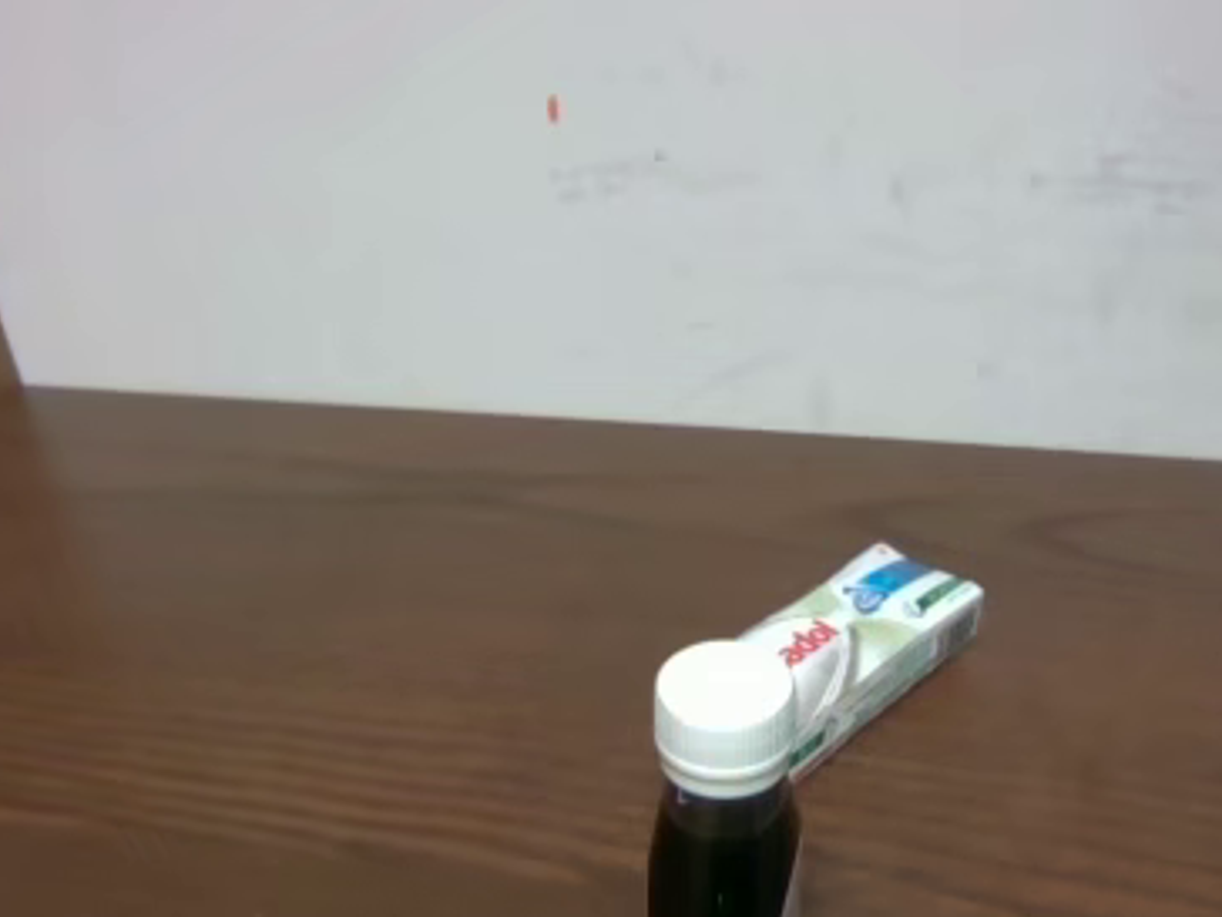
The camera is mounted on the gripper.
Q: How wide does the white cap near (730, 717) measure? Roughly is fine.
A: 29 mm
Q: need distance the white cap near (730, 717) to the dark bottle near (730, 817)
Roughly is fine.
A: 23 mm
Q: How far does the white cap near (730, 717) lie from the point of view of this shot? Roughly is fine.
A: 226 mm
